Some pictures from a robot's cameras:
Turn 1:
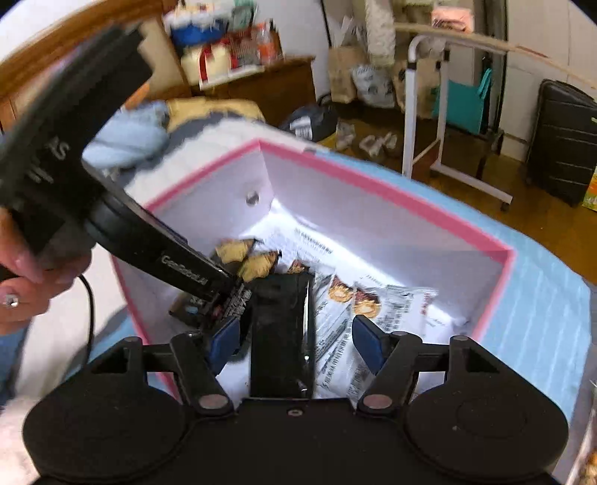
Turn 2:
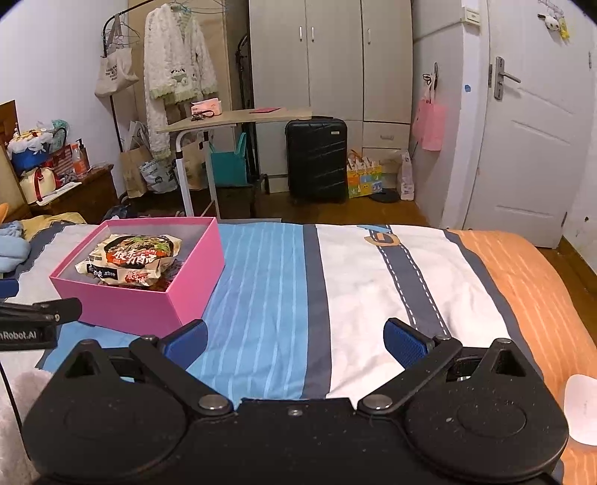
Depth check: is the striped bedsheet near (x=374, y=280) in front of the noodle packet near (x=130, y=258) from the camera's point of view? No
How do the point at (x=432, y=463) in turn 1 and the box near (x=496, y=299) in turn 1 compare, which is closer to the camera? The point at (x=432, y=463) in turn 1
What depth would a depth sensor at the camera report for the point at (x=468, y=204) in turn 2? 122.2 centimeters
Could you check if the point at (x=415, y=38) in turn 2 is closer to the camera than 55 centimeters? No
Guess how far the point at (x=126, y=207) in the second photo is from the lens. 109.6 centimeters
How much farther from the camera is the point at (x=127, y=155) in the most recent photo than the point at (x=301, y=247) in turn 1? 116.7 centimeters
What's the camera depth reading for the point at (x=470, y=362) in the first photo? 7.3 centimeters
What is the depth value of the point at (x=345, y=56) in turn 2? 134.7 centimeters
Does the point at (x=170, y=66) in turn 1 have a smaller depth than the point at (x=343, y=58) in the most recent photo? Yes
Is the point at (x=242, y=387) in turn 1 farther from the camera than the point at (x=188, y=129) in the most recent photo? No
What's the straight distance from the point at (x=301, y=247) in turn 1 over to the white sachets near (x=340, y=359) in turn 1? 14.9 centimeters
